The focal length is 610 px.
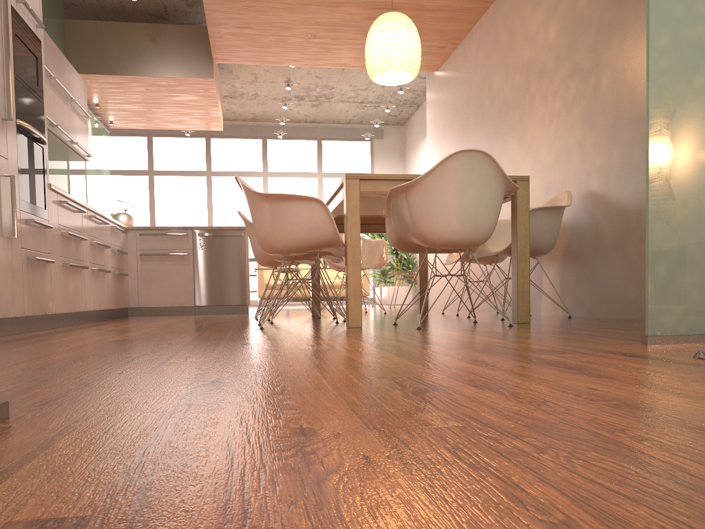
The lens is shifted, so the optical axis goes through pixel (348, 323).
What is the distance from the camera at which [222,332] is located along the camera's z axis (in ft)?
9.98

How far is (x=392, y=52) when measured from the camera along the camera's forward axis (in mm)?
4276

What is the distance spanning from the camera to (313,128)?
37.1 ft

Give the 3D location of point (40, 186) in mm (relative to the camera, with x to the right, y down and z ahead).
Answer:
(-1825, -816, 3613)

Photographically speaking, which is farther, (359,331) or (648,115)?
(359,331)

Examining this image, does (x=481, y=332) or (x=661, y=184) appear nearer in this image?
(x=661, y=184)

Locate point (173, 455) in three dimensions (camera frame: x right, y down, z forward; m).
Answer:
(-0.19, 0.14, 0.67)

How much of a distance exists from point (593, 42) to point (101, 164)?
21.3ft

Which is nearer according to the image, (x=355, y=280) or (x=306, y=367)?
(x=306, y=367)

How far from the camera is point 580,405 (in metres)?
0.92

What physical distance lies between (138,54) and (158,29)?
0.36 metres

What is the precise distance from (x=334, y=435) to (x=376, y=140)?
449 inches

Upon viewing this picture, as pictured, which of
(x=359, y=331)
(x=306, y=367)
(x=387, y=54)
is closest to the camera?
(x=306, y=367)

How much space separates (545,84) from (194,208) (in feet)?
25.6

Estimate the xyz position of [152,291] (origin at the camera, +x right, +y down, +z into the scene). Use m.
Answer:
(-1.96, -0.33, 6.10)

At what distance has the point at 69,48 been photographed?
6.55m

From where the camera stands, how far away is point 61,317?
3972 millimetres

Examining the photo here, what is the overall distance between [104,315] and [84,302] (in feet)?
2.27

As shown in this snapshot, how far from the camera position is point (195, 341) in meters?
2.44

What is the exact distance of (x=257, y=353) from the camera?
1854 millimetres

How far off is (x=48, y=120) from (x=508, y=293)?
3.86 m

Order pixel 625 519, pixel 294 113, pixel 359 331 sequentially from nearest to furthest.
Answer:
pixel 625 519 → pixel 359 331 → pixel 294 113

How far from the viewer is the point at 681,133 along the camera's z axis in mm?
1899
